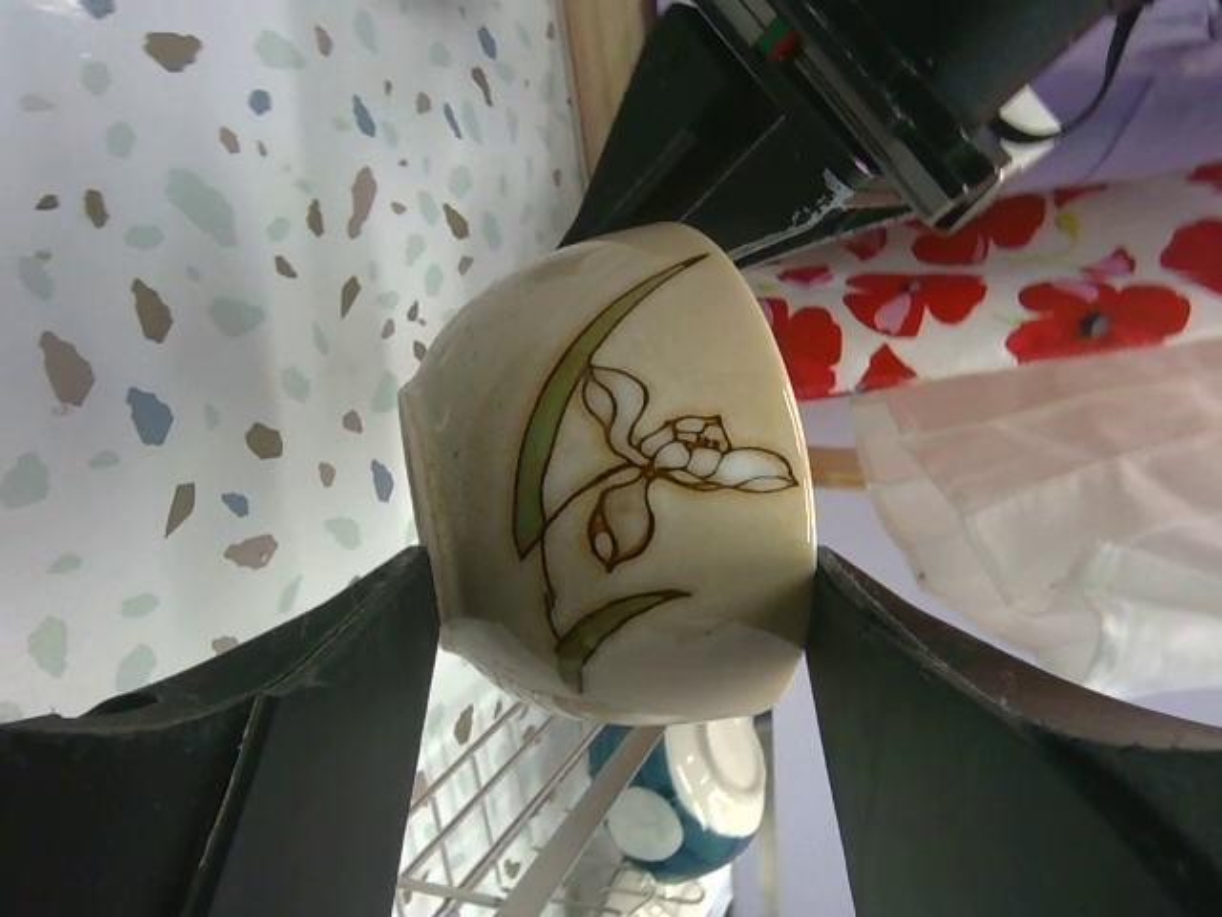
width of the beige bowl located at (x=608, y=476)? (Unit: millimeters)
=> 72 mm
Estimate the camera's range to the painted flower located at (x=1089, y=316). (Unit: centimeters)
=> 28.3 cm
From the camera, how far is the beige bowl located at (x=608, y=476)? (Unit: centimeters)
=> 12.6 cm
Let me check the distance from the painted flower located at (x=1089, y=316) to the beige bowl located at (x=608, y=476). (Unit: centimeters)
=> 24.5 cm
